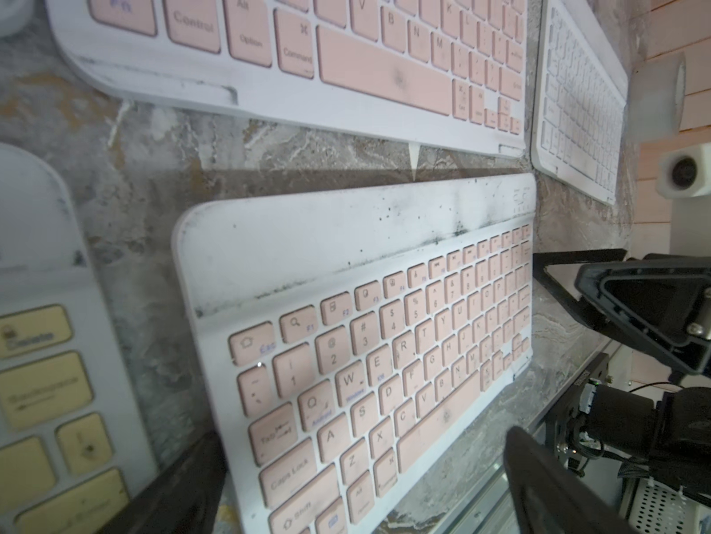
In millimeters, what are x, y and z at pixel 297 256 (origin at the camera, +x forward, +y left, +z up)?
(112, 22, 4)

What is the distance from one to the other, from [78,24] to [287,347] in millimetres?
101

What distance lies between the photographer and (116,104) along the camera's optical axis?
0.273 ft

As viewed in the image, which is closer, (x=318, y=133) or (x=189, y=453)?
(x=189, y=453)

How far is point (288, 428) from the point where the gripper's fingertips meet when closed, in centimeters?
3.6

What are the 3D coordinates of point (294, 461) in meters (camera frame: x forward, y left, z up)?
(0.118, 0.024, -0.072)

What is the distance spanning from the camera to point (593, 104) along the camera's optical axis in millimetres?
299

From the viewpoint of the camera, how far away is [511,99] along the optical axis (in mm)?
202

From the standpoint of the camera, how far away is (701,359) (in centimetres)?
16.1

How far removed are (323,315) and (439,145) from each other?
0.348 ft

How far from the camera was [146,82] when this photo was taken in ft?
0.277

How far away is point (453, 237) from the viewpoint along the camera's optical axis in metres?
0.169

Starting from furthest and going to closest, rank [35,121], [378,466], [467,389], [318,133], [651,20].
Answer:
[651,20], [467,389], [378,466], [318,133], [35,121]

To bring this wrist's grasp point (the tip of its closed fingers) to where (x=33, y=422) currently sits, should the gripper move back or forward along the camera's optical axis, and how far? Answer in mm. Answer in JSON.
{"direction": "back", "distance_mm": 18}

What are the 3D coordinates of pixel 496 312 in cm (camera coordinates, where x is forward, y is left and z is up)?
(20.8, -10.0, -3.1)

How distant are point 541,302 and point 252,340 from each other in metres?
0.259

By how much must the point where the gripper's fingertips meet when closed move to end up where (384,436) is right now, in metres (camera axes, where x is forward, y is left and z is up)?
(0.054, -0.011, -0.028)

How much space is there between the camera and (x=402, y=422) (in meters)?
0.155

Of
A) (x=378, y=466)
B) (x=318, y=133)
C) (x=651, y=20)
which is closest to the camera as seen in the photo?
(x=318, y=133)

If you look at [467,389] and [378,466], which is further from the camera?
[467,389]

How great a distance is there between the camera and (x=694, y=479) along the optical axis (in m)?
0.255

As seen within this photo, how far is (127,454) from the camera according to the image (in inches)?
3.46

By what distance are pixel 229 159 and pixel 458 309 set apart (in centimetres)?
14.1

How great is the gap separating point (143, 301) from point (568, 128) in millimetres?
332

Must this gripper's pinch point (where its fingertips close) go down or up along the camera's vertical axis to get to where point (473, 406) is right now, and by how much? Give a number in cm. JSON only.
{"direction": "down", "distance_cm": 3.7}

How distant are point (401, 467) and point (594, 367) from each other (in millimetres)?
348

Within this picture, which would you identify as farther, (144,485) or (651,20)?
(651,20)
